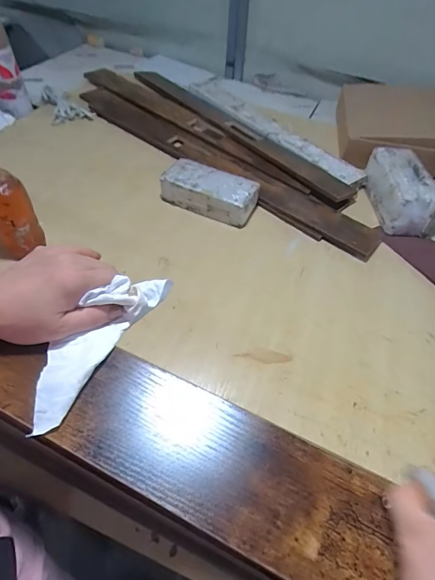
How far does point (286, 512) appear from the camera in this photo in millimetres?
248

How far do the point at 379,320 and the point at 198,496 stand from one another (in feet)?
1.583

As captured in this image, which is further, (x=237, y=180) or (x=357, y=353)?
(x=237, y=180)

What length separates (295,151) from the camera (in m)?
0.890

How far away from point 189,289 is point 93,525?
35.4 centimetres

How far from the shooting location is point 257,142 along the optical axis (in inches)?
36.21

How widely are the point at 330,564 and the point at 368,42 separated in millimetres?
1484

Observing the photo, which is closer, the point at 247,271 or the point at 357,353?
the point at 357,353

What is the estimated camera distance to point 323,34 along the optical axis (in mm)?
1141

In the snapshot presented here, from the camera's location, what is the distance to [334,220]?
2.462 feet

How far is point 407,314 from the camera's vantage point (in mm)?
633

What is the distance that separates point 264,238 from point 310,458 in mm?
499

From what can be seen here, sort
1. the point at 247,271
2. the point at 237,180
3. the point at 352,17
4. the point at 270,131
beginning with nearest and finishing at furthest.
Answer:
the point at 247,271
the point at 237,180
the point at 270,131
the point at 352,17

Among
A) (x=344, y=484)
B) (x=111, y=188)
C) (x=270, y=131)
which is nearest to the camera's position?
(x=344, y=484)

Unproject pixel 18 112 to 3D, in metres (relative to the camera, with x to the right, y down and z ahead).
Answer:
(-0.597, -0.533, 1.036)

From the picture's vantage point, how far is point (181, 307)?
0.612m

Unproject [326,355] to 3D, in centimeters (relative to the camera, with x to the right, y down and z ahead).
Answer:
(17.8, 10.6, 56.6)

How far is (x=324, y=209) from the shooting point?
0.780 metres

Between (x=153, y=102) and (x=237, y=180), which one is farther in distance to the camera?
(x=153, y=102)

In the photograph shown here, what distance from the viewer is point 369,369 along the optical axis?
55.5 cm

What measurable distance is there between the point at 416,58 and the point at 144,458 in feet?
5.144

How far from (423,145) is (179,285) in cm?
74.3

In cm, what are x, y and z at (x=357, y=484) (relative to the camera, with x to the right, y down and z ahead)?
(10.3, 14.3, 26.0)
